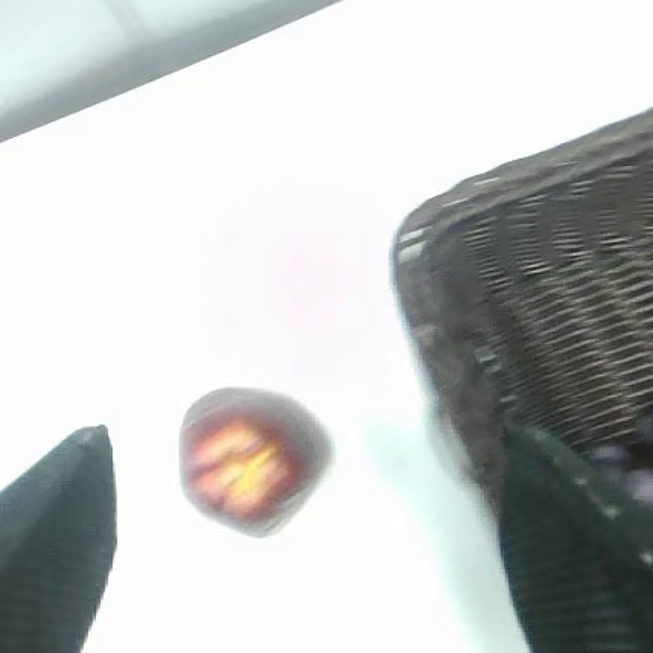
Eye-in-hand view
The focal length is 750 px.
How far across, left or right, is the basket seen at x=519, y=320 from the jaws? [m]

0.105m to the right

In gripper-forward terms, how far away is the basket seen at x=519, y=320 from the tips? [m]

0.225m

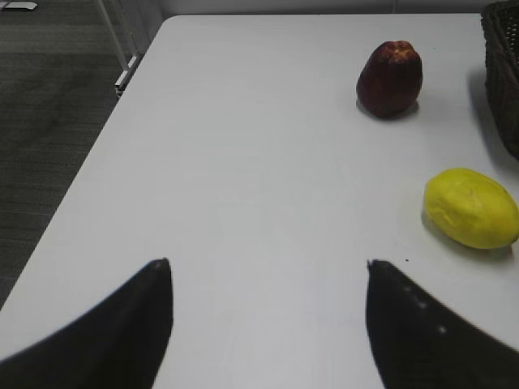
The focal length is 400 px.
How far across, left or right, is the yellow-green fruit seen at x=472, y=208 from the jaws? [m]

0.202m to the right

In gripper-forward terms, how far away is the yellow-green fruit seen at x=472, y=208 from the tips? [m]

0.254m

